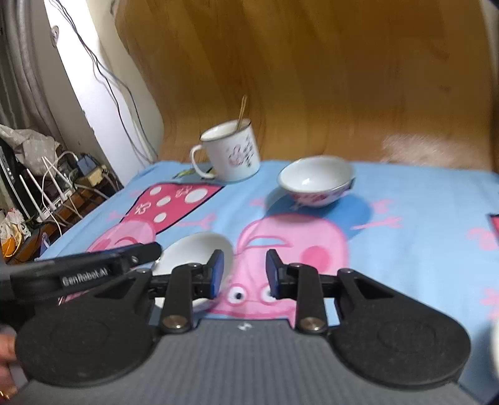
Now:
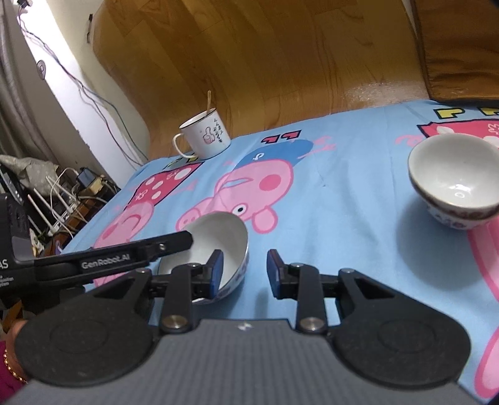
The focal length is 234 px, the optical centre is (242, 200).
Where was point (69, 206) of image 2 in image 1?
[63, 193]
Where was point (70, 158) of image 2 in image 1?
[74, 137]
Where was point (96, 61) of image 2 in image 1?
[116, 35]
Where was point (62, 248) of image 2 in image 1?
[49, 244]
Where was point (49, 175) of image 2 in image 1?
[46, 154]
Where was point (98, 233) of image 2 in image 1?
[87, 244]
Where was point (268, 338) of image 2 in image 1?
on the gripper
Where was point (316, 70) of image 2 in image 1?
[380, 103]
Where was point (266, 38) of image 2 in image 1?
[329, 48]
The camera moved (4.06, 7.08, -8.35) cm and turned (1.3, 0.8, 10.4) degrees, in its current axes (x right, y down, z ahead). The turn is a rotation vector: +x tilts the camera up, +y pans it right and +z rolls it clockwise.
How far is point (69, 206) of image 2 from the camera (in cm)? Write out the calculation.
Same point in image 1: (63, 193)
Lens distortion: too large to triangulate
Depth ≈ 64.5 cm
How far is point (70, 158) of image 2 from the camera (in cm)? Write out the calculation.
Same point in image 1: (74, 137)
Lens distortion: too large to triangulate
Depth ≈ 72.6 cm
